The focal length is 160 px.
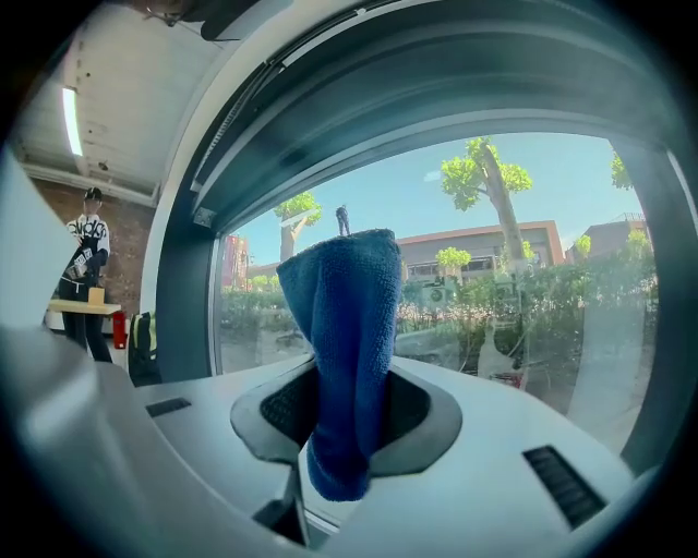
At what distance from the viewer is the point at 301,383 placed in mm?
72

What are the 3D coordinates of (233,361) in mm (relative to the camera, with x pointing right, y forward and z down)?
(-266, 305, 196)

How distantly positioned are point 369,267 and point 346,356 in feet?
0.144

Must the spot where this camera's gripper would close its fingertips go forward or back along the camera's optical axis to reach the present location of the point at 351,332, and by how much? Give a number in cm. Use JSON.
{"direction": "back", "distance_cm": 3.2}

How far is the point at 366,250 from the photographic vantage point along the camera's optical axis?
8.0 centimetres

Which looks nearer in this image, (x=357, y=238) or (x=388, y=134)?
(x=357, y=238)

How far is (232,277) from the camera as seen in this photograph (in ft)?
1.054

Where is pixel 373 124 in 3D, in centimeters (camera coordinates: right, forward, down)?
(2.3, 12.7, -14.9)

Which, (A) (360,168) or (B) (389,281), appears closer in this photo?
(B) (389,281)

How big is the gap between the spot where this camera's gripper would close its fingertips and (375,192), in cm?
17.2

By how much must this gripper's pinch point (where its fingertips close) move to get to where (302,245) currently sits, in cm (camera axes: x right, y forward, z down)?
(-6.3, 12.6, -9.7)

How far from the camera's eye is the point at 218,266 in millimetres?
337

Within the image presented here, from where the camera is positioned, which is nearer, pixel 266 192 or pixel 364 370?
pixel 364 370

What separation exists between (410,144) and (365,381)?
209mm

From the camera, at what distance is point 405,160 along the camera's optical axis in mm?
161

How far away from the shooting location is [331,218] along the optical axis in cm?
20.8

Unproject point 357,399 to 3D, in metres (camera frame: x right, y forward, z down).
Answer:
(0.003, 0.070, 0.061)

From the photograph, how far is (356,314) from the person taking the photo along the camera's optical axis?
7.5 centimetres

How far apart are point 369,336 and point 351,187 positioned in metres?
0.183

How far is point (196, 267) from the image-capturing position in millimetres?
295

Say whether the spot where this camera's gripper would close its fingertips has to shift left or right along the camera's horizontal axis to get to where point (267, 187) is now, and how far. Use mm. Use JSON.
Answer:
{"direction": "left", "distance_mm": 119}

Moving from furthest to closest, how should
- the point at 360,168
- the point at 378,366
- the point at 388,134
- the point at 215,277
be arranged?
the point at 215,277 > the point at 360,168 > the point at 388,134 > the point at 378,366

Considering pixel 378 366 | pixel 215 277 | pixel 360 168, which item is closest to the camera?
pixel 378 366

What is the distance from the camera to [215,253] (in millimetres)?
332

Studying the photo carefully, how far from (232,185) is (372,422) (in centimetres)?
35.8

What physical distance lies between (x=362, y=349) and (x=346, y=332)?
0.035ft

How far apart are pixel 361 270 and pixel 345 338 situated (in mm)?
33
